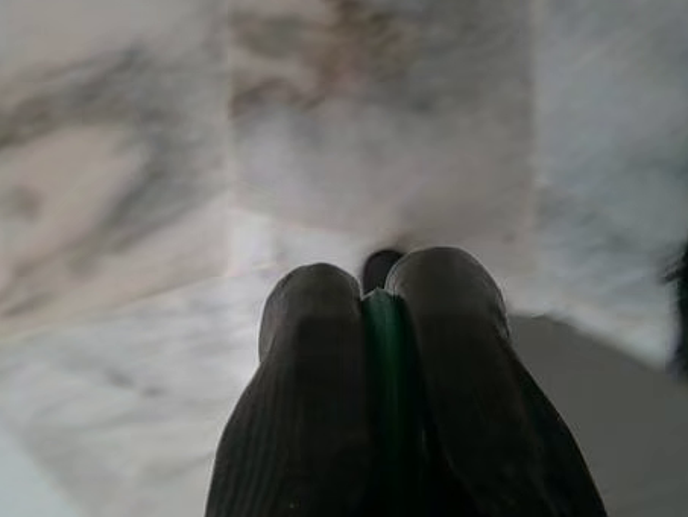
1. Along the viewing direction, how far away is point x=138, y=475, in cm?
67.6 cm.
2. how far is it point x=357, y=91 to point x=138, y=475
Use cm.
47.6 cm.
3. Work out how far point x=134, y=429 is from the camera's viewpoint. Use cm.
67.0 cm.
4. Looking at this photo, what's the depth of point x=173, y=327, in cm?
65.5 cm.
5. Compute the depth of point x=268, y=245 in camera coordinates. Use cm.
64.4 cm.
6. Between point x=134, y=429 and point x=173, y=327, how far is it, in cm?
12.4 cm.
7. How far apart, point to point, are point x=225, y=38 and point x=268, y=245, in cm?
21.6 cm.
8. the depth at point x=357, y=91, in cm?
62.6 cm.
